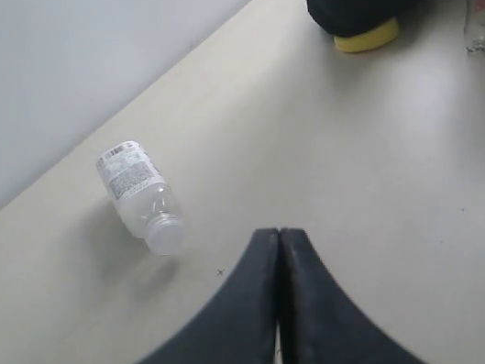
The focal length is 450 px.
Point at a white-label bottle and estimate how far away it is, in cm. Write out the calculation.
Position in the image: (147, 205)
Endpoints: (118, 212), (169, 187)
Size in the image = √((169 - 118)² + (212 - 187)²) = 57 px
True size ≈ 5.9 cm
Depth = focal length × true size / size in the image = 450 × 5.9 / 57 = 46.6 cm
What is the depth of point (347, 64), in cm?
70.6
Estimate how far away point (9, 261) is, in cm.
55.5
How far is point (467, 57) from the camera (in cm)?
63.5
